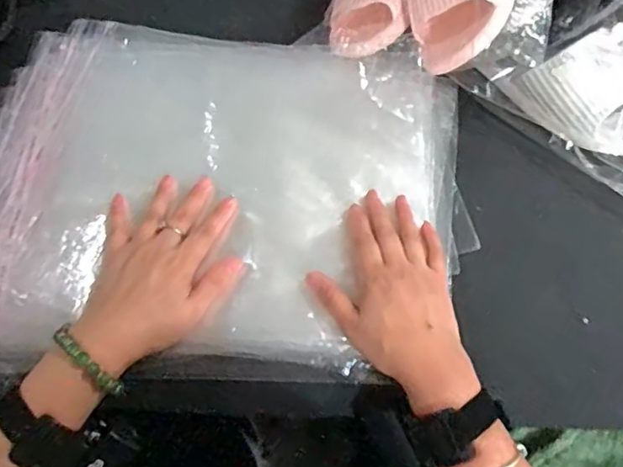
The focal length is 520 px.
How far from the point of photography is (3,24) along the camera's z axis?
1.982 feet

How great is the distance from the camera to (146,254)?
43.6cm

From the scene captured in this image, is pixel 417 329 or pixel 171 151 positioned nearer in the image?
pixel 417 329

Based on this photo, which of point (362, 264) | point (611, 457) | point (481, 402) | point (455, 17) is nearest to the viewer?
point (481, 402)

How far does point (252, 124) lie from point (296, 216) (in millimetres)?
109

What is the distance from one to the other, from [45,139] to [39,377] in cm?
23.0

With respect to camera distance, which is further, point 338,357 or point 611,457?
point 611,457

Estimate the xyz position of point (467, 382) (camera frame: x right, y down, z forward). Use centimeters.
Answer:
(11.6, 11.1, 38.3)

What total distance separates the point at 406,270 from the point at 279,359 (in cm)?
13.0

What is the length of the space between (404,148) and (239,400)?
10.94 inches

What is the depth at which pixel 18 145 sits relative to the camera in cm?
49.2

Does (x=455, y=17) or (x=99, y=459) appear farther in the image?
(x=455, y=17)

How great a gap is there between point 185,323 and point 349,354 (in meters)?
0.138

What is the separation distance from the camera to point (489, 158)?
1.660 ft

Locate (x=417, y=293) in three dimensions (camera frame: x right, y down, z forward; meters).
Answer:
(0.086, 0.049, 0.421)

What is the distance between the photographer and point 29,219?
1.501ft

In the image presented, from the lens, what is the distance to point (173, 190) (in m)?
0.485

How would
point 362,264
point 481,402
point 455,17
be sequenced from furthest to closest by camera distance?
1. point 455,17
2. point 362,264
3. point 481,402

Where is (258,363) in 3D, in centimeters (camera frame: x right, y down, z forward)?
(-4.4, 10.8, 43.4)

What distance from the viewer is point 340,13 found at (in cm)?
56.8

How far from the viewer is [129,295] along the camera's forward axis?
41.2 centimetres

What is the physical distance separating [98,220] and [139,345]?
13.1cm

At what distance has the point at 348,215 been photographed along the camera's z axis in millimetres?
474
